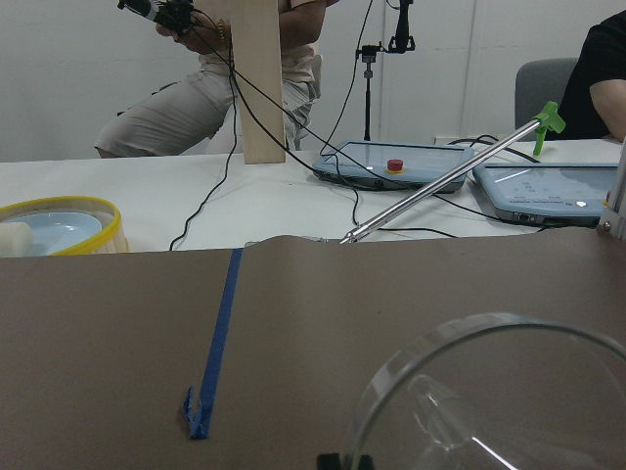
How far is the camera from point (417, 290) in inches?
14.86

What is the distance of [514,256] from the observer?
0.42m

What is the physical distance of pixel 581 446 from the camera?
0.25 meters

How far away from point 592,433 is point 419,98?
2111mm

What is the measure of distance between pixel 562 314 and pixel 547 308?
1.1cm

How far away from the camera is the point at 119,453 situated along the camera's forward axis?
0.24 m

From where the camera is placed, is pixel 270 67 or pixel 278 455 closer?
pixel 278 455

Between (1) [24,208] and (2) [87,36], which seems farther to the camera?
(2) [87,36]

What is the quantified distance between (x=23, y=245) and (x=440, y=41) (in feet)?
6.52

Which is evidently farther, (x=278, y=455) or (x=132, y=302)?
(x=132, y=302)

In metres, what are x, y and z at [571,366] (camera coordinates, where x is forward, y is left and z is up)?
(0.296, -0.169, -0.084)

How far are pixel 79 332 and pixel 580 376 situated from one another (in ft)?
1.14

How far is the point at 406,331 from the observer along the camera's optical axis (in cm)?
33.0

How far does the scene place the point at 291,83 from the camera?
1345 mm

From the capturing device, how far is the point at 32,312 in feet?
1.19

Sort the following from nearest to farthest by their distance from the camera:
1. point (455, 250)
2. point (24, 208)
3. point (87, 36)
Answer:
point (455, 250) → point (24, 208) → point (87, 36)

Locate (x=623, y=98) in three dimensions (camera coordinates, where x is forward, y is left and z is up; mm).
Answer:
(1066, -730, 328)

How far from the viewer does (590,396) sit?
0.905 feet

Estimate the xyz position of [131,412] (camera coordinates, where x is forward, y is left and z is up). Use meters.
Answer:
(0.269, 0.108, -0.103)

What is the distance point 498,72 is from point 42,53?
2.06 m

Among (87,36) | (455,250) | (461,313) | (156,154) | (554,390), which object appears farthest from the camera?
(87,36)

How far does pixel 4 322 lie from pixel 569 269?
0.47 metres

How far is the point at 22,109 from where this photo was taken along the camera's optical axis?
206.5 cm
